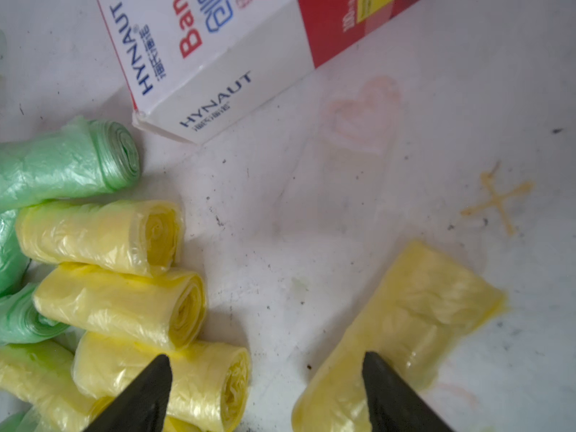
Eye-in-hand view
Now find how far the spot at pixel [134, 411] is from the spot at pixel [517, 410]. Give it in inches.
6.2
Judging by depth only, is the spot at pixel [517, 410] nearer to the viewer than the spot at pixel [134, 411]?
No.
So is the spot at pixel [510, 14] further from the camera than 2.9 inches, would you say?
Yes.
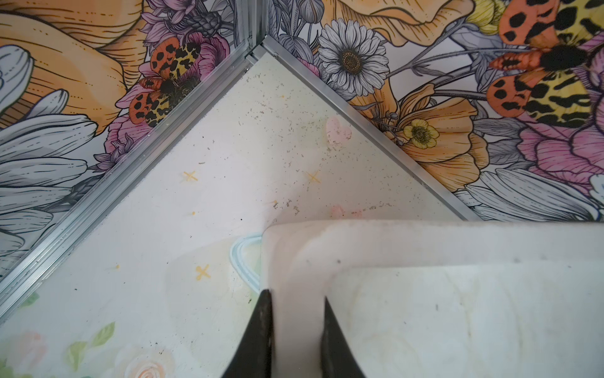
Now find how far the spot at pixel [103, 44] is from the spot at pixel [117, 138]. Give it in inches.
4.9
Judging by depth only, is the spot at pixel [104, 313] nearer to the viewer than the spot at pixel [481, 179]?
Yes.
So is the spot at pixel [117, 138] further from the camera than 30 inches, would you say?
No.
